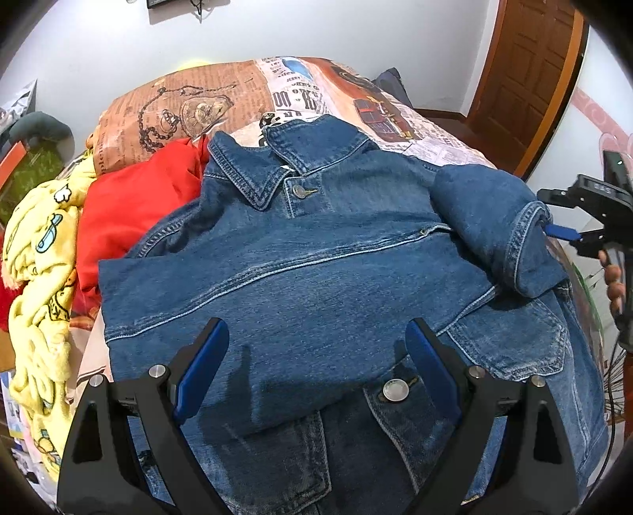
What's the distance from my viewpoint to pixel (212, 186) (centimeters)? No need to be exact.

23 centimeters.

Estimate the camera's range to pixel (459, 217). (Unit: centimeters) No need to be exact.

20 centimeters.

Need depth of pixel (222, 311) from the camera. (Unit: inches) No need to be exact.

7 inches.

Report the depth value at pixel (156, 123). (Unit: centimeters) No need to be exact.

36 centimeters.

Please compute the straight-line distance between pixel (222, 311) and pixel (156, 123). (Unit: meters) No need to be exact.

0.44 meters.

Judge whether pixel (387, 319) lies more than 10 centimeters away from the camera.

Yes.

